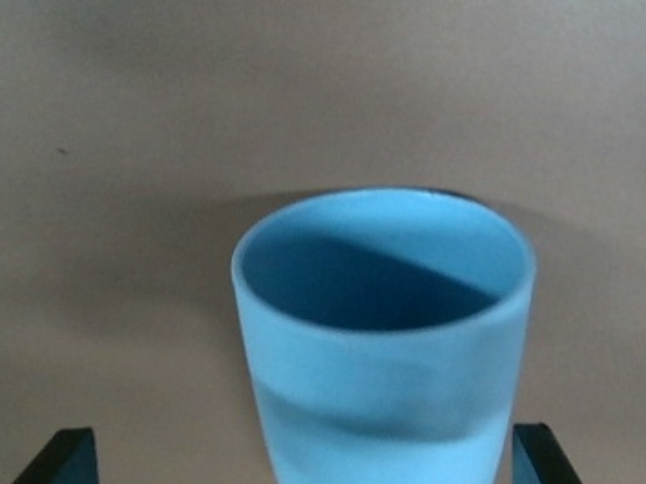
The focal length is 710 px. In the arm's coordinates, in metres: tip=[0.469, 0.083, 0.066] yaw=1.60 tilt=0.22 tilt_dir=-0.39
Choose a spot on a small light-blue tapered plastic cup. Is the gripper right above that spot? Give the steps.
Small light-blue tapered plastic cup: pixel (382, 300)
Where the gripper would land: (315, 399)
Error right in the image: about 0.014 m
Error up in the image: about 0.002 m
Image right, in the arm's axes = (cos(yaw), sin(yaw)) = (cos(1.60), sin(1.60)) = (-0.029, 1.000)
Image up, in the arm's axes = (-sin(yaw), cos(yaw)) = (-1.000, -0.029)
Move = error right * image right + error up * image up = 0.014 * (-0.029, 1.000) + 0.002 * (-1.000, -0.029) = (-0.002, 0.014) m
Target = tip + move = (0.469, 0.083) + (-0.002, 0.014) = (0.467, 0.097) m
Distance to move = sqrt((-0.002)^2 + 0.014^2) = 0.014 m
Lined up (within 0.02 m)? 0.014 < 0.02, so yes
